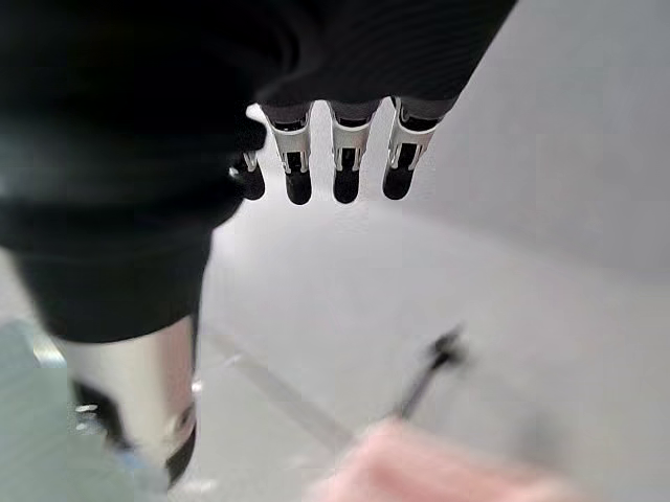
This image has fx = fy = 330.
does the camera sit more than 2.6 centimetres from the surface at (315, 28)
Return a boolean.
True
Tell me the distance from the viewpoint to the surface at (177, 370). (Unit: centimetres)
~6.7 centimetres
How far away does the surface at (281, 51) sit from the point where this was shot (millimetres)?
~60 millimetres
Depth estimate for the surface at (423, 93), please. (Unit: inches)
~3.6 inches
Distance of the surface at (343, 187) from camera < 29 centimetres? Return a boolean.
True
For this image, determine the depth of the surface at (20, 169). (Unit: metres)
~0.038 metres
